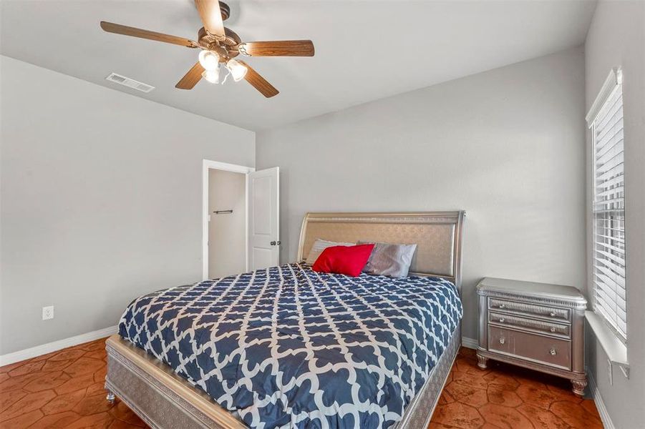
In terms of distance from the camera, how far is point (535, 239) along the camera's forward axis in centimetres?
267

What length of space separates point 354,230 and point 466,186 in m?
1.33

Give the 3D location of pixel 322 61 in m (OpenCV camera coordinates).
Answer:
(0.00, -1.43, 2.75)

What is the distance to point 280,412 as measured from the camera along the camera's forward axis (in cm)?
116

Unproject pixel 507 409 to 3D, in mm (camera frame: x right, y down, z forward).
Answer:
(1279, 1345, 2039)

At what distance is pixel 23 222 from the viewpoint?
2.80m

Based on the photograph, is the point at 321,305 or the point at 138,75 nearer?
the point at 321,305

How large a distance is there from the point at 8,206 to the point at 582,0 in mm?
4882

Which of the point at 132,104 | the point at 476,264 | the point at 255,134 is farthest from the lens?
the point at 255,134

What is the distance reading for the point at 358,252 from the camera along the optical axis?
3.05 metres

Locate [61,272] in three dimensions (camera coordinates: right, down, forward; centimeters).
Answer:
(-267, 60, 302)

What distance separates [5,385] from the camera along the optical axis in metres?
2.38

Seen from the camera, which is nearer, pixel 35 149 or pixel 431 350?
pixel 431 350

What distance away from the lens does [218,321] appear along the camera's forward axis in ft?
5.43

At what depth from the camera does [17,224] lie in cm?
277

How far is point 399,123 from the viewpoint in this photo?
3.47 meters

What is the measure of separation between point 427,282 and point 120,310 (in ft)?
11.2

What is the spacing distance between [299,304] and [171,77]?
272 cm

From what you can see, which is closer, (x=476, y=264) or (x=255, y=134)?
(x=476, y=264)

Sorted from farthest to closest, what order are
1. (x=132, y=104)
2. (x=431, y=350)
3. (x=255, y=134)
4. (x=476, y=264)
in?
(x=255, y=134) → (x=132, y=104) → (x=476, y=264) → (x=431, y=350)

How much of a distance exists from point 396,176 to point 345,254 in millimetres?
1164

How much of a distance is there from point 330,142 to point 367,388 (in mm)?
3367

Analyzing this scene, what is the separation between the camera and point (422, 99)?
3322 mm
